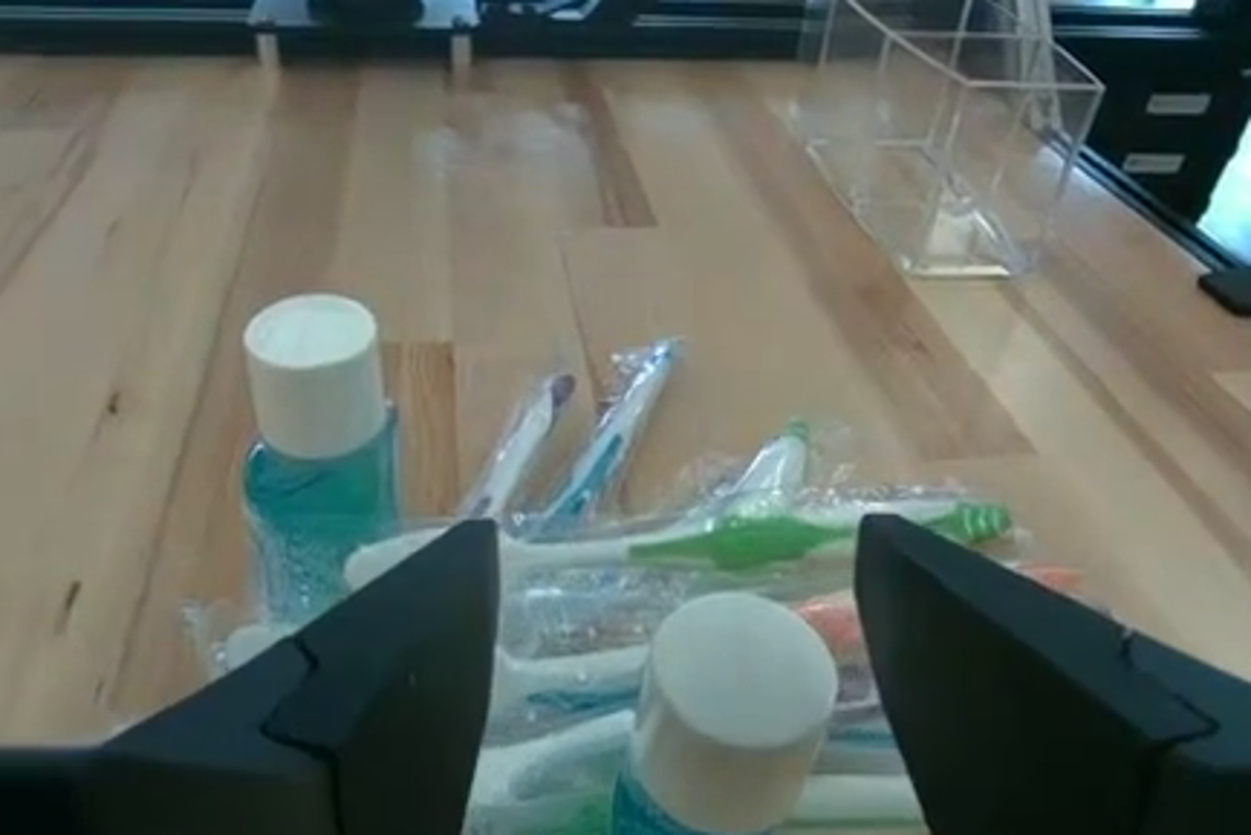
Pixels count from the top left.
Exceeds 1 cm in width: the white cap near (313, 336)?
yep

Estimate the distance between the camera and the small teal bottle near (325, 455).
Around 16.9 cm.

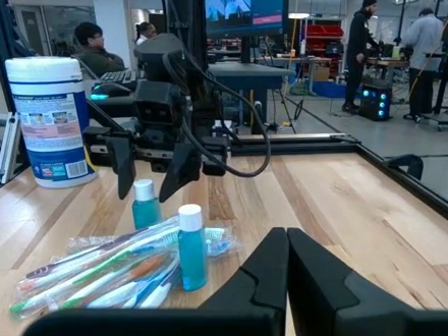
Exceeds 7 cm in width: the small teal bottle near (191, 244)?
nope

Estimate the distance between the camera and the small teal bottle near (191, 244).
Around 33.5 cm.

